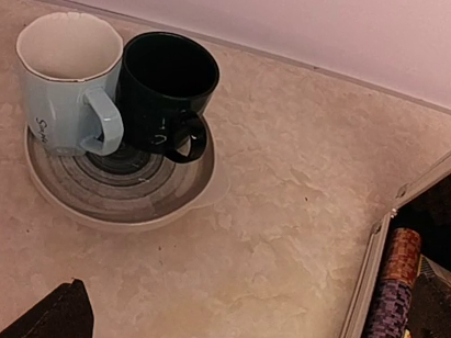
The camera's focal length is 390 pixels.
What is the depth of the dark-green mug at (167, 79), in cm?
36.1
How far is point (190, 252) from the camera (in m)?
0.326
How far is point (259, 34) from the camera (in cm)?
55.8
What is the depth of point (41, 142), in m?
0.303
